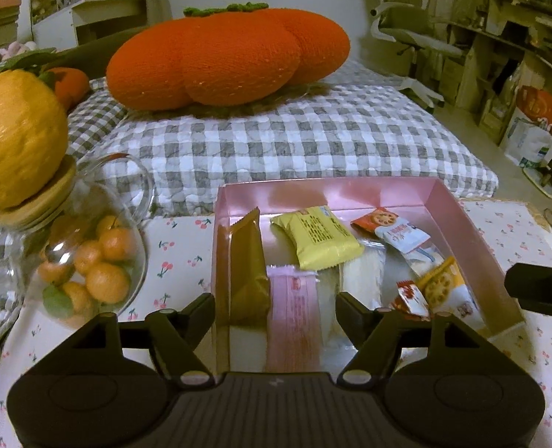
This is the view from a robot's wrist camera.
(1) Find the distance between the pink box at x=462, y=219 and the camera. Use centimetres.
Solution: 24.4 cm
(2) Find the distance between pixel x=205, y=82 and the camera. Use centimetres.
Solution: 25.1 cm
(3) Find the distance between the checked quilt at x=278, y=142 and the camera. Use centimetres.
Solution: 29.7 cm
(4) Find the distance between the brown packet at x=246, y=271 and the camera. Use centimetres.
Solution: 21.9 cm
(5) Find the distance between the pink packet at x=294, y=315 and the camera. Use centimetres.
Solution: 18.6 cm
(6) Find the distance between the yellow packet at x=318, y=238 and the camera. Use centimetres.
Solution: 22.9 cm
